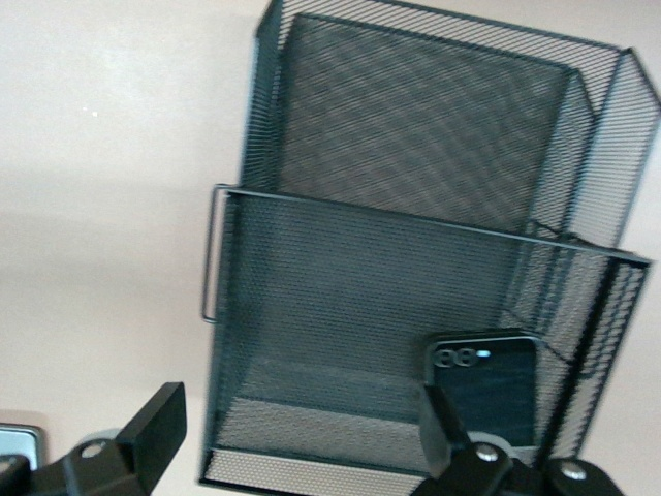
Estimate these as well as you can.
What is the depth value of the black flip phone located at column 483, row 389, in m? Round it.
0.26 metres, roughly.
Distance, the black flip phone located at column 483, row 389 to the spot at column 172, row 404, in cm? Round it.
Looks like 20 centimetres.
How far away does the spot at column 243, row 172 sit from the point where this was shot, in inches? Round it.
Depth: 10 inches.
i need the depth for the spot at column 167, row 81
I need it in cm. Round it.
Its depth is about 35 centimetres.
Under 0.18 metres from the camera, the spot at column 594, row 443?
no
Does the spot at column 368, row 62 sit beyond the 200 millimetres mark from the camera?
yes
